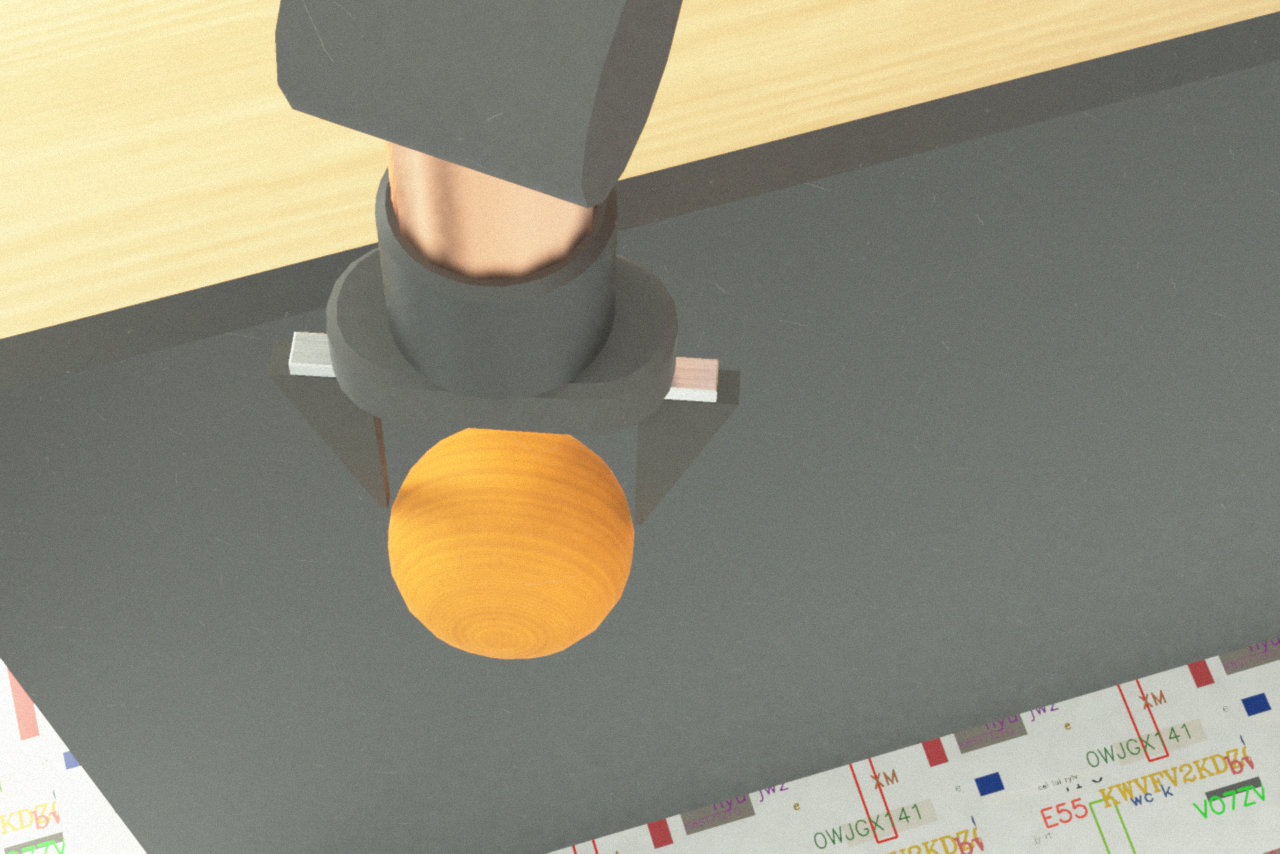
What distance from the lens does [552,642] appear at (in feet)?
2.42

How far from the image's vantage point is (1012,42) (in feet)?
3.33

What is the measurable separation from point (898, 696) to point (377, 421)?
77.4 cm

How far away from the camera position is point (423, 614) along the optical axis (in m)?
0.74

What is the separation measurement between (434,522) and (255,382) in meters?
0.12

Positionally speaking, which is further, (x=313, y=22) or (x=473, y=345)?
(x=473, y=345)

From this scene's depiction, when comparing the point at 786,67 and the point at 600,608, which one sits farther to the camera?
the point at 786,67

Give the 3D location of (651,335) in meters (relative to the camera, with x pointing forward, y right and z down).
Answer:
(0.652, 0.003, -0.026)

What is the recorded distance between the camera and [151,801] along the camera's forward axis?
1.18 m

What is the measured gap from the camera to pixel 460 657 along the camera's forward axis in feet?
3.69

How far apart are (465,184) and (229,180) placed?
44.1 centimetres

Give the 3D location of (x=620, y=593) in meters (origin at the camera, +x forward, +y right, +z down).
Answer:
(0.749, -0.006, 0.055)

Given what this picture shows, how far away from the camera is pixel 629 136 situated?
22.35 inches

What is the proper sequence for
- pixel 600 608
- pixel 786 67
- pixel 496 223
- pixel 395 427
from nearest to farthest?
pixel 496 223 < pixel 600 608 < pixel 395 427 < pixel 786 67

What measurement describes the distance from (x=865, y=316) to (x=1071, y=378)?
0.542 feet

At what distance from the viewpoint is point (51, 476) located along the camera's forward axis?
829 mm

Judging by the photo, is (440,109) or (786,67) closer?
(440,109)

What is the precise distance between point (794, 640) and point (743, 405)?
0.33 meters

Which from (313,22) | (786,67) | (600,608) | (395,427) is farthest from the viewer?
(786,67)

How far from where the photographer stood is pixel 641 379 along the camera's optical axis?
25.42 inches

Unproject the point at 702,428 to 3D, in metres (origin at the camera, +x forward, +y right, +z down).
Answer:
(0.690, 0.019, 0.000)

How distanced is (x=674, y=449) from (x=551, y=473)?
0.151 ft

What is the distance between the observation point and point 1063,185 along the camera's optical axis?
2.831 feet
